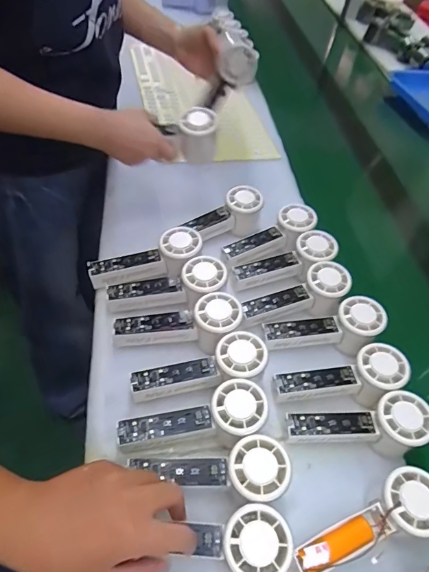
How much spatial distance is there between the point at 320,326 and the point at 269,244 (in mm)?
151

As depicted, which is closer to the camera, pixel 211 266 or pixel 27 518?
pixel 27 518

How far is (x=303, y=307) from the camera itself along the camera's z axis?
54.8 centimetres

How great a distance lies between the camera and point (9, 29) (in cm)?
44.3

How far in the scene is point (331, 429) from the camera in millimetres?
427

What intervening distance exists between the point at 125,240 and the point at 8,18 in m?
0.337

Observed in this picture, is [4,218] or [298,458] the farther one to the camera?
[4,218]

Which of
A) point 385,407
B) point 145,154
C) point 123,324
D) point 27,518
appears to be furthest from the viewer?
point 145,154

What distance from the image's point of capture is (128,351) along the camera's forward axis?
1.607ft

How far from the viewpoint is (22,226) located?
692 mm

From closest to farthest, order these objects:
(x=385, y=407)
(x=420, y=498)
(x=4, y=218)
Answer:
(x=420, y=498) < (x=385, y=407) < (x=4, y=218)

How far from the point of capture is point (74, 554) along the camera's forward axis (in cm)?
29.1

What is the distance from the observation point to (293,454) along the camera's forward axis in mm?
435

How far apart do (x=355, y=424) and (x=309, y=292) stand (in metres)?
0.176

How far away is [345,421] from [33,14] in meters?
0.572

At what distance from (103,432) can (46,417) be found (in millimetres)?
844

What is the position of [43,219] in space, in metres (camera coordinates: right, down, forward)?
(-0.284, -0.111, 0.678)

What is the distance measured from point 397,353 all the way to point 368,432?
0.099 metres

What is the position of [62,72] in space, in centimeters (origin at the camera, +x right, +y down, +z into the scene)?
(-20.4, -28.6, 54.7)

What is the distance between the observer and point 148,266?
53.9 cm

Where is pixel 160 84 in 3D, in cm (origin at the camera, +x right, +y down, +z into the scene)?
(-12.4, -46.4, 93.6)

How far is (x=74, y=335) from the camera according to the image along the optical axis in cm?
95.2

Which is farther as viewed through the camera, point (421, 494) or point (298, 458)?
point (298, 458)
